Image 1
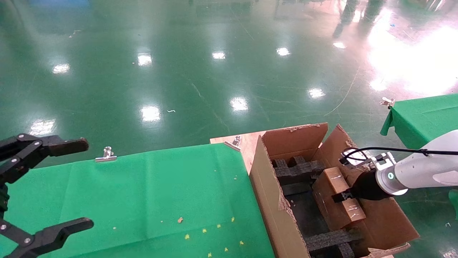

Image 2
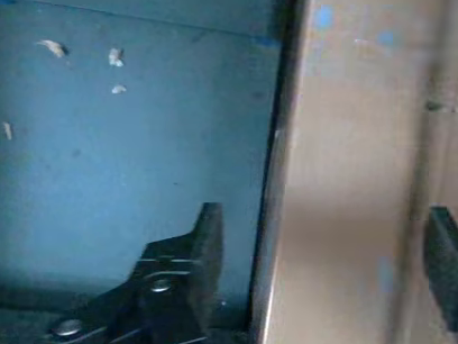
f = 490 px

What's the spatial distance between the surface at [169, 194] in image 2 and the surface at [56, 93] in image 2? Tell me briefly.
They're about 9.7 cm apart.
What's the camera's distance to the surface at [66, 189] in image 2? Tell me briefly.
Its depth is about 35.4 cm.
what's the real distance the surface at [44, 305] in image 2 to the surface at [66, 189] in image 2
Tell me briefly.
I get 8.7 cm.
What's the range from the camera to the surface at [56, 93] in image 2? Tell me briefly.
The camera is 34.2 cm from the surface at [56, 93] in image 2.
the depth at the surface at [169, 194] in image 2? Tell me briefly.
The camera is 35.1 cm from the surface at [169, 194] in image 2.
